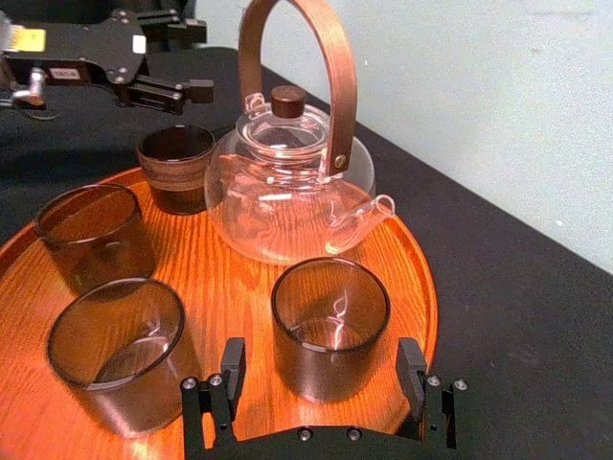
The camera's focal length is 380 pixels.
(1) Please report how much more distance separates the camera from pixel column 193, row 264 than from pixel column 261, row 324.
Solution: about 0.041m
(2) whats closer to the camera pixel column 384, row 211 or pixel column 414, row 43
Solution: pixel column 384, row 211
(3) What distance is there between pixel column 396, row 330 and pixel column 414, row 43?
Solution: about 0.319m
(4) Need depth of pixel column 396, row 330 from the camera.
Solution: about 0.261m
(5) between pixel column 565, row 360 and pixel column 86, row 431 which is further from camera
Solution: pixel column 565, row 360
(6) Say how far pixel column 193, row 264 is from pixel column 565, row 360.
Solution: about 0.277m
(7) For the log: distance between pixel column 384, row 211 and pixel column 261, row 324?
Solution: about 0.114m
